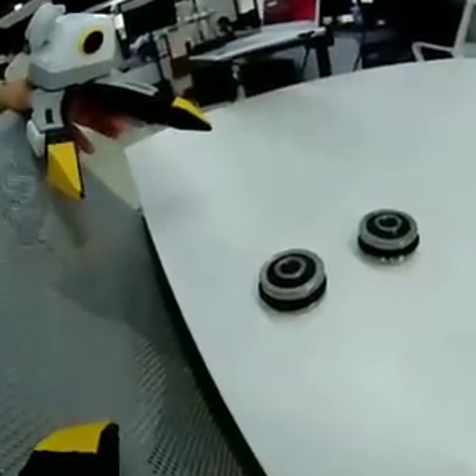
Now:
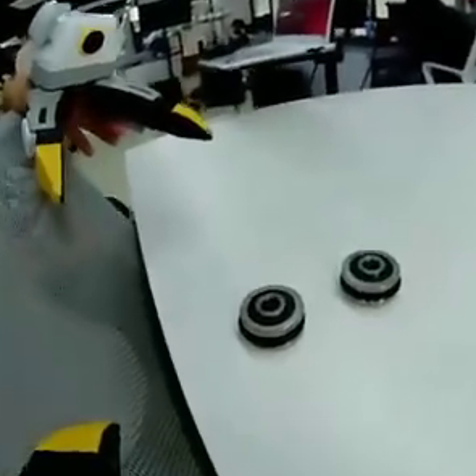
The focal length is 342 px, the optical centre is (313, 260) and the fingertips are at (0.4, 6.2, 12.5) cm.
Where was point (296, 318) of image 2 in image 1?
[317, 279]
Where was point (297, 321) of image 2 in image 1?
[319, 282]
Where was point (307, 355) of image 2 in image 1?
[330, 318]
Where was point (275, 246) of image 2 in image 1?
[284, 221]
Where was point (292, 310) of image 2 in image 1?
[313, 272]
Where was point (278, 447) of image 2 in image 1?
[310, 415]
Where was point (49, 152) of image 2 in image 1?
[61, 150]
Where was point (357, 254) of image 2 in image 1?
[373, 213]
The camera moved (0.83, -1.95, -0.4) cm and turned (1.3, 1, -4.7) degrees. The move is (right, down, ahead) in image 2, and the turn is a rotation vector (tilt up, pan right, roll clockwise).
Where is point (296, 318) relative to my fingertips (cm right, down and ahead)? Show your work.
Match in image 1: (317, 279)
Lens distortion: small
Corrected for the turn = (317, 279) rotated by (-1.3, -1, 4.7) degrees = (309, 287)
Shift in y = 287 - 318 = -31 px
Pixels from centre = 287 - 260 = 27 px
Depth = (focal length × move down - pixels from centre × move ahead) / shift = (342 × (-1.95) - 27 × (-0.4)) / (-31) = (-666.9 - (-10.8)) / (-31) = -656.1 / (-31) = 21.2 cm
Right of the camera = (x - centre x) × depth / focal length = (296 - 313) × 21.2 / 342 = -1.1 cm
Down from the camera = (y - centre y) × depth / focal length = (318 - 260) × 21.2 / 342 = 3.6 cm
From the fingertips = (right, down, depth) - fingertips = (-1.1, 3.6, 21.2) - (0.4, 6.2, 12.5) = (-1.5, -2.6, 8.7) cm
Between the fingers? no
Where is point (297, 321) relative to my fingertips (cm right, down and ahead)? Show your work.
Match in image 1: (319, 282)
Lens distortion: small
Corrected for the turn = (319, 282) rotated by (-1.3, -1, 4.7) degrees = (311, 290)
Shift in y = 290 - 321 = -31 px
Pixels from centre = 290 - 260 = 30 px
Depth = (focal length × move down - pixels from centre × move ahead) / shift = (342 × (-1.95) - 30 × (-0.4)) / (-31) = (-666.9 - (-12)) / (-31) = -654.9 / (-31) = 21.1 cm
Right of the camera = (x - centre x) × depth / focal length = (297 - 313) × 21.1 / 342 = -1.0 cm
Down from the camera = (y - centre y) × depth / focal length = (321 - 260) × 21.1 / 342 = 3.8 cm
From the fingertips = (right, down, depth) - fingertips = (-1.0, 3.8, 21.1) - (0.4, 6.2, 12.5) = (-1.4, -2.4, 8.6) cm
Between the fingers? no
